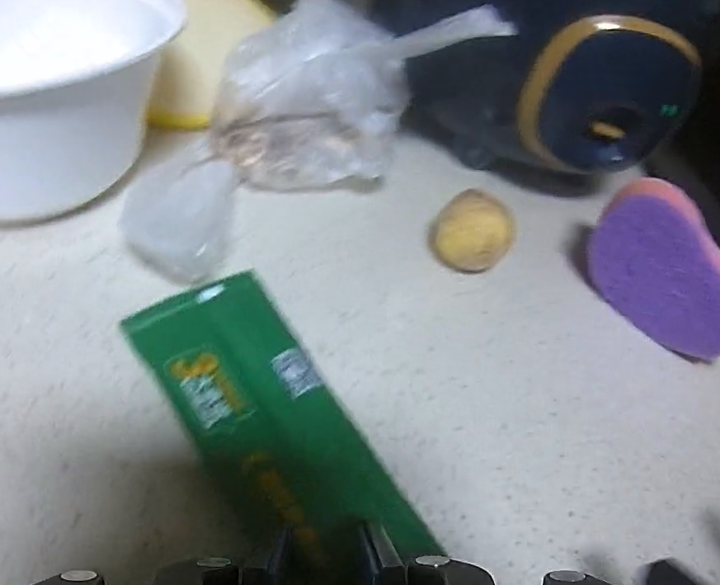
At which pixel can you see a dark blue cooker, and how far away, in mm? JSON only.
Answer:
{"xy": [548, 23], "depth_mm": 289}

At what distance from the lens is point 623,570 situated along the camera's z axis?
21.4 cm

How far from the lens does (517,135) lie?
339mm

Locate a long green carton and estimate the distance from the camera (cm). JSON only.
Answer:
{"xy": [267, 419], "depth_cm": 20.1}

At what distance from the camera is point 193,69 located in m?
0.312

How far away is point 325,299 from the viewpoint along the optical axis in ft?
0.866

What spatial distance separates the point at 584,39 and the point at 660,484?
220 mm

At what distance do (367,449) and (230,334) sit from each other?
0.064 meters

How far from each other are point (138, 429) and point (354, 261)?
0.131m

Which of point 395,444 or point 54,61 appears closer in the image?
point 395,444

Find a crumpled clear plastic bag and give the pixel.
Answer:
[308, 97]

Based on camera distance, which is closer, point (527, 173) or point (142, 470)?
point (142, 470)

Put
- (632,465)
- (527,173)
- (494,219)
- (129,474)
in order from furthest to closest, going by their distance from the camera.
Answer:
(527,173), (494,219), (632,465), (129,474)

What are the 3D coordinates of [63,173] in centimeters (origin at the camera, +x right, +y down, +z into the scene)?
(-11.9, -5.2, 22.8)

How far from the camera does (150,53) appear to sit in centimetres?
21.3

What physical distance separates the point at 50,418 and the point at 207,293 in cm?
7.6

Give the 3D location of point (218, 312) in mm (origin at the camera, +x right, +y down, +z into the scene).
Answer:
(-52, 7, 226)

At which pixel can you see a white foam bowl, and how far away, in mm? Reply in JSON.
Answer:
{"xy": [20, 89], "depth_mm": 180}

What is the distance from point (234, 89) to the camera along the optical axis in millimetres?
286

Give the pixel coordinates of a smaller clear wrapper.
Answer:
(181, 225)

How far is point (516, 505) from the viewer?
0.221 meters

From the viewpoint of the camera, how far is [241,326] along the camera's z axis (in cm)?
22.3
